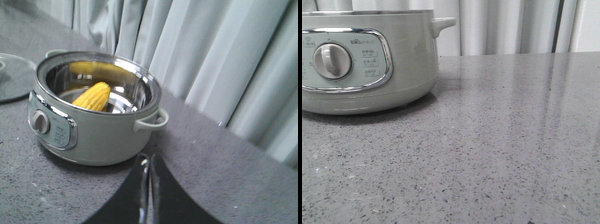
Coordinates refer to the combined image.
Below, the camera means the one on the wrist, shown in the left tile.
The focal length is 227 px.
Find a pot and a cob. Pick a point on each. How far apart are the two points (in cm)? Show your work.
Pot: pixel (107, 135), depth ≈ 37.3 cm
Cob: pixel (93, 96), depth ≈ 45.2 cm
Offset in the image plane ≈ 7.9 cm
Depth offset = 45.2 − 37.3 = 7.9 cm
Distance = √(offset in the image plane² + depth offset²) = √(7.9² + 7.9²) = 11.2 cm
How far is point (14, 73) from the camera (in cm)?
61.2
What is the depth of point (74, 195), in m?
0.371
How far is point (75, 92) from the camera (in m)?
0.517
